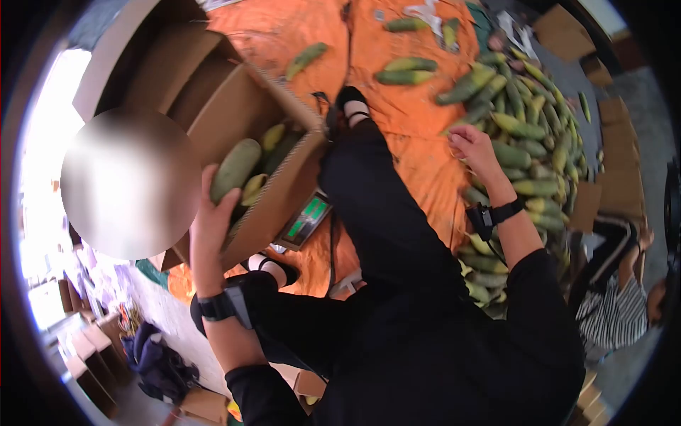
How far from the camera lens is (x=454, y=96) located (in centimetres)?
65.1

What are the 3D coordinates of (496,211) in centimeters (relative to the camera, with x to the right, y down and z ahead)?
(25.3, -0.2, 32.2)

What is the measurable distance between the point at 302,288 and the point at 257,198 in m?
0.515

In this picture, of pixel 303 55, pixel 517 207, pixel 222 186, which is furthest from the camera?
pixel 303 55

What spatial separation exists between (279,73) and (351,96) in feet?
0.939

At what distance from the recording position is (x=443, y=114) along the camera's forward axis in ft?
2.307

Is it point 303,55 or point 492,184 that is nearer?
point 492,184

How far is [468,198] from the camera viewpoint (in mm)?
702

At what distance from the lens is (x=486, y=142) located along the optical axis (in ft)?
1.089

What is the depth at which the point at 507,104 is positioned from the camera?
24.74 inches

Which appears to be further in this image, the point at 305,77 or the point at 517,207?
the point at 305,77

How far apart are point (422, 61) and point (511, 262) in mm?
745

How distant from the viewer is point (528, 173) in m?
0.564

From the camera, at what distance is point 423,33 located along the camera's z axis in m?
0.660

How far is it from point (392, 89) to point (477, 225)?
56.2cm

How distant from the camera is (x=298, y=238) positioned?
670 mm

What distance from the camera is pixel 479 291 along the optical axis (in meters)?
0.625

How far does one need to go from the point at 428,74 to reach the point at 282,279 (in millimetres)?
885

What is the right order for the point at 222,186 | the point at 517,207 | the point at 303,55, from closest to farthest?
the point at 222,186 → the point at 517,207 → the point at 303,55

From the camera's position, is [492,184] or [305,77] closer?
[492,184]

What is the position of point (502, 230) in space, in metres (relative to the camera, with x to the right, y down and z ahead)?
(0.262, 0.031, 0.311)

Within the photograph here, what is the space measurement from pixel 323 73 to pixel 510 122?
685mm

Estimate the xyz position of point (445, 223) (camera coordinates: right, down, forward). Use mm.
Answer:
(333, 37, 725)
